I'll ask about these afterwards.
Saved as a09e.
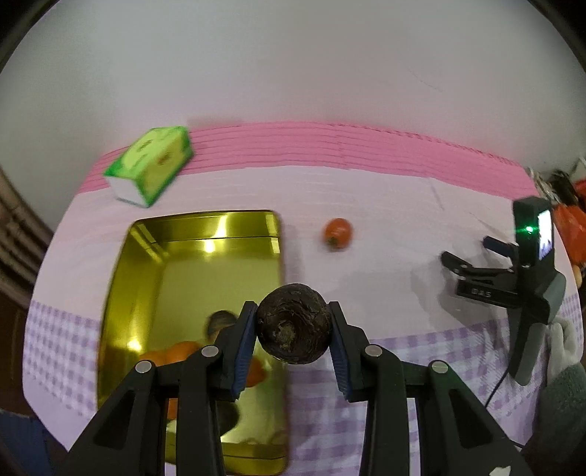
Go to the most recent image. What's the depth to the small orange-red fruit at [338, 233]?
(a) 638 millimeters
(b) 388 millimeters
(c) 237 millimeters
c
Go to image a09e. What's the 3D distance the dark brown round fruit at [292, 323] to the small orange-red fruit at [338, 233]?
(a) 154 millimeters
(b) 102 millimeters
a
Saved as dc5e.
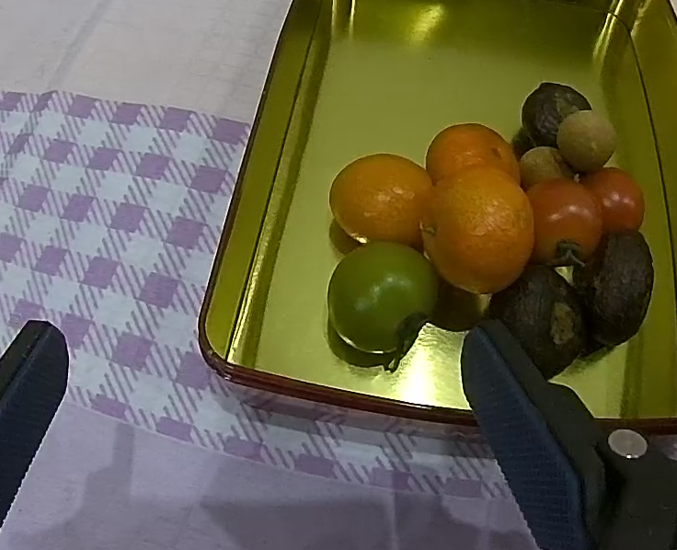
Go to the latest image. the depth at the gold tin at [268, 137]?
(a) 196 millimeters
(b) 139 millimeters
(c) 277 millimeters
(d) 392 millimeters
a
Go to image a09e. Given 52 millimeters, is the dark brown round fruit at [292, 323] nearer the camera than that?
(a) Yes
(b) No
b
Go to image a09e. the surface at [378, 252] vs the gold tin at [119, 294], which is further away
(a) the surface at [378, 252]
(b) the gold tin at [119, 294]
a
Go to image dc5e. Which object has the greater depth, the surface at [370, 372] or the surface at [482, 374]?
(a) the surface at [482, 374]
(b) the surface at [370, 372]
b
